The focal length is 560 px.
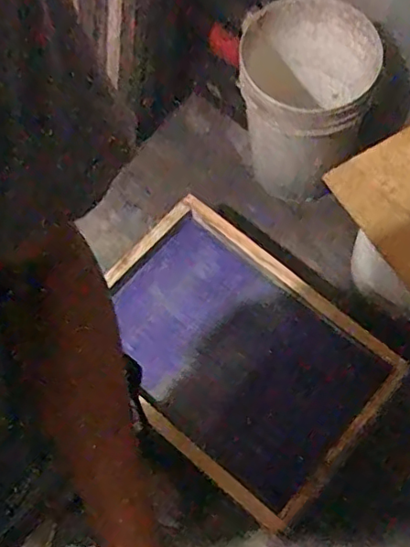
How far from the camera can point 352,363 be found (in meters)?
1.220

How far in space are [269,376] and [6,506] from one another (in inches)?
35.99

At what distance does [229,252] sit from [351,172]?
0.337 m

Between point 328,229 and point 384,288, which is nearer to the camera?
point 384,288

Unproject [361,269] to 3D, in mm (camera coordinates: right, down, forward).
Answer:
(363, -10, 1284)

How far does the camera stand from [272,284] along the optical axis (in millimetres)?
1287

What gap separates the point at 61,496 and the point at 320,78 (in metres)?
1.177

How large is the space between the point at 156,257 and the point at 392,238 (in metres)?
0.544

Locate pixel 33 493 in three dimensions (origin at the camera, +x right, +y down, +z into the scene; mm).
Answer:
(-117, 152, 388)

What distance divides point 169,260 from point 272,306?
262 millimetres

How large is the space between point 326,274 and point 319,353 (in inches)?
8.85

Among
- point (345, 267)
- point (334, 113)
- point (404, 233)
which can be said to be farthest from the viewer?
point (345, 267)

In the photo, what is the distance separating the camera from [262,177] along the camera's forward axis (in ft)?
4.846

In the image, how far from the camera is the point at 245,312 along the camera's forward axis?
1297 millimetres

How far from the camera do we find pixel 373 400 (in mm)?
1194

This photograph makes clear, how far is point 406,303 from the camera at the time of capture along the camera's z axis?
3.967 feet

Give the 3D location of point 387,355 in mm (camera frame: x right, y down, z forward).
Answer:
(404, 179, 1196)

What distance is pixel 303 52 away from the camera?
1.322m

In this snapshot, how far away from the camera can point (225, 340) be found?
128.3 cm

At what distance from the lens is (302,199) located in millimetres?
1423

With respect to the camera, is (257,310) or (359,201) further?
(257,310)

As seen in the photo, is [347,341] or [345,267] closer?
[347,341]

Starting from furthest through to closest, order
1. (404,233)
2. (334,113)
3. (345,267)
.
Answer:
(345,267) → (334,113) → (404,233)
